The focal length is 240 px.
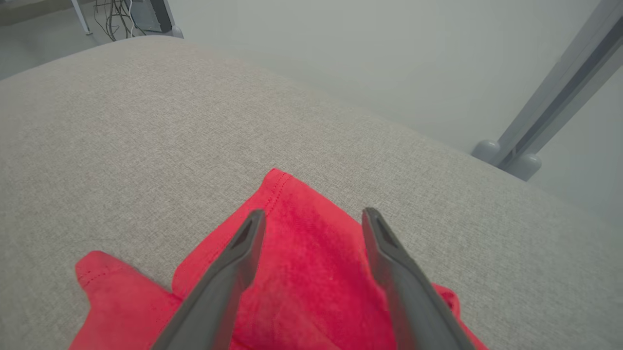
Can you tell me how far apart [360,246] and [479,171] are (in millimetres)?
175

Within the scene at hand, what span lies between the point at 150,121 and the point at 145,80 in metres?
0.093

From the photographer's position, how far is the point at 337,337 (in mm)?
119

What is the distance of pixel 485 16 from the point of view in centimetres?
34.5

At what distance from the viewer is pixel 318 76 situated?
0.580 meters

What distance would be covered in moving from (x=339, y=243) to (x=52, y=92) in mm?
358

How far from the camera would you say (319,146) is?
227 mm

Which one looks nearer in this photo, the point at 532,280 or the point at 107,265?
the point at 107,265

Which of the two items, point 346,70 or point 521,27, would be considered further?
point 346,70

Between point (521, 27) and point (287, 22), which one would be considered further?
point (287, 22)

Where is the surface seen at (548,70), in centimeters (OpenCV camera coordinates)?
(35.8, -15.5, 34.3)

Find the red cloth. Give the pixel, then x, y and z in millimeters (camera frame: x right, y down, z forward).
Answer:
[311, 271], at (1, 57, 139)

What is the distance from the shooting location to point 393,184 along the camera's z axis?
8.03 inches

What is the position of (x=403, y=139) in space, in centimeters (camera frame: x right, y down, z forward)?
(10.1, -3.7, 26.1)

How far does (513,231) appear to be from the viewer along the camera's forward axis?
0.186 meters

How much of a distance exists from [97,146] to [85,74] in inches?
6.36

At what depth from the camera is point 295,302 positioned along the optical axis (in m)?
0.127

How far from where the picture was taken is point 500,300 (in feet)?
0.476
